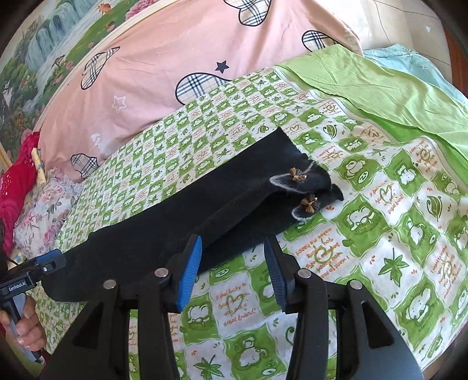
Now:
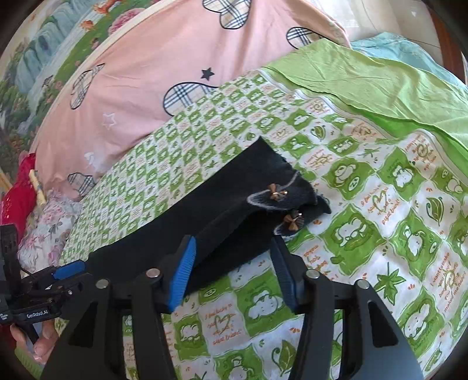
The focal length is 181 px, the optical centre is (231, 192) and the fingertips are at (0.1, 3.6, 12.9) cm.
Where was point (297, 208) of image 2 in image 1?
[314, 192]
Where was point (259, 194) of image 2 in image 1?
[281, 176]
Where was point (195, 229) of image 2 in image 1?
[209, 210]
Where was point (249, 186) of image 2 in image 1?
[265, 172]
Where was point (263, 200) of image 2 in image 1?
[284, 182]
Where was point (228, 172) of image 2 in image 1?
[245, 158]
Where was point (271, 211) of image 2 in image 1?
[290, 193]
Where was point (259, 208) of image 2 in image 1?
[279, 189]
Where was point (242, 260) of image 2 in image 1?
[257, 240]
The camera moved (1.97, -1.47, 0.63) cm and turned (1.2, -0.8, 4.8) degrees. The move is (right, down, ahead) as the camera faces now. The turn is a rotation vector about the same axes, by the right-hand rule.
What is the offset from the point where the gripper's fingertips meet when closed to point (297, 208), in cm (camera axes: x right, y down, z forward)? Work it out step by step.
Same point in image 1: (314, 192)
Lens distortion: too large to triangulate
Depth by eye ≈ 12.9 cm
Right of the camera ≈ 4.9 cm
Down from the camera ≈ 1.2 cm
Offset = (right, down, depth) - fingertips = (4.9, 1.2, 12.9) - (0.1, 3.6, 12.9) = (4.8, -2.4, 0.0) cm
Is that point where the fingertips would close? no
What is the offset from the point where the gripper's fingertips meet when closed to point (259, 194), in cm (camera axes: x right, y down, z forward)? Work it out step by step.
Same point in image 1: (281, 176)
Lens distortion: small
Without the rotation = (281, 176) rotated by (-1.2, 0.8, -4.8) degrees = (282, 176)
Shift in x = 282 - 259 = 23 px
Pixels from centre = 282 - 231 = 51 px
Depth = (focal length · move right - pixels from centre · move ahead) / shift = (181 · 1.97 - 51 · 0.63) / 23 = (356.57 - 32.13) / 23 = 324.44 / 23 = 14.1 cm
Right of the camera = (x - centre x) · depth / focal length = (259 - 231) · 14.1 / 181 = 2.2 cm
Down from the camera = (y - centre y) · depth / focal length = (194 - 192) · 14.1 / 181 = 0.2 cm
Offset = (right, down, depth) - fingertips = (2.2, 0.2, 14.1) - (0.1, 3.6, 12.9) = (2.1, -3.4, 1.2) cm
Is that point where the fingertips would close? no
